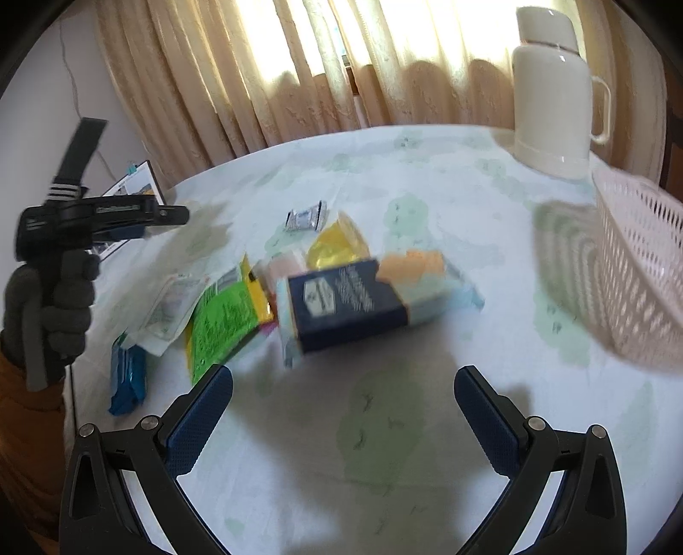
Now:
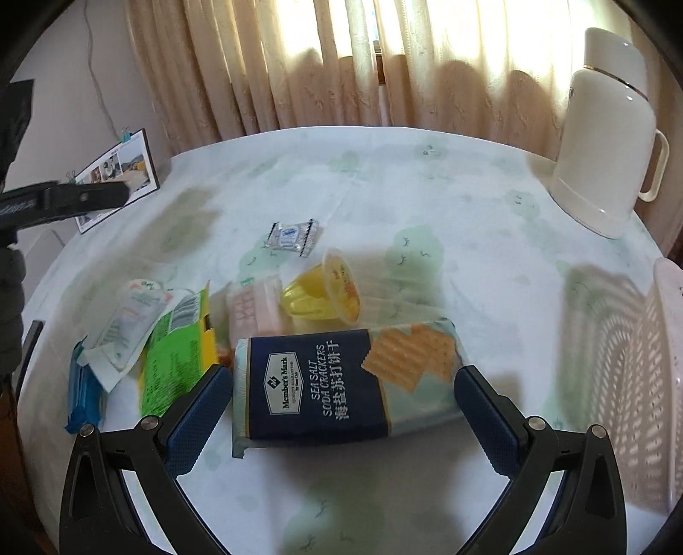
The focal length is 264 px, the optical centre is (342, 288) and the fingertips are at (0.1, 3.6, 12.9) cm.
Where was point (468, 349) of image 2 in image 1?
[459, 267]
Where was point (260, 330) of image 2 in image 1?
[294, 274]
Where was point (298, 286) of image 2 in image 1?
[320, 242]
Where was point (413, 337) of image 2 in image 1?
[409, 256]
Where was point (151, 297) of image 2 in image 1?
[191, 280]
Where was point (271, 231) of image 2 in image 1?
[287, 218]
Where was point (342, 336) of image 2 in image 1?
[357, 263]
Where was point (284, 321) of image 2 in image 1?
[311, 269]
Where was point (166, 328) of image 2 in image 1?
[213, 292]
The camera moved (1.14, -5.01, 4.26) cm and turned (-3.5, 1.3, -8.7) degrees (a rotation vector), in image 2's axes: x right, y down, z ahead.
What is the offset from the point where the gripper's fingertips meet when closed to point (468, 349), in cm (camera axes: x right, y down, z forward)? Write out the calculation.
In image 1: (459, 267)
Lens distortion: too large to triangulate
Depth: about 13.7 cm
Right of the camera: about 7.3 cm
Down from the camera: about 3.5 cm
Offset = (right, down, depth) - fingertips = (7.3, 3.5, 13.7) - (0.1, 3.6, 12.9) = (7.2, -0.1, 0.8) cm
Between the fingers? no
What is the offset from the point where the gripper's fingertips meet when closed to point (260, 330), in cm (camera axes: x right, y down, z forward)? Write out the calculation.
In image 1: (294, 274)
Lens distortion: small
Corrected for the turn = (294, 274) rotated by (3.5, -1.3, 8.7) degrees = (291, 250)
Disparity in y = 250 - 330 = -80 px
Pixels from centre = 250 - 288 = -38 px
Depth = (focal length * move down - pixels from centre * move ahead) / disparity = (264 * (-5.01) - (-38) * 4.26) / (-80) = (-1322.64 - (-161.88)) / (-80) = -1160.76 / (-80) = 14.5 cm
Right of the camera: about -4.7 cm
Down from the camera: about 2.4 cm
Offset = (right, down, depth) - fingertips = (-4.7, 2.4, 14.5) - (0.1, 3.6, 12.9) = (-4.8, -1.2, 1.6) cm
Between the fingers? no
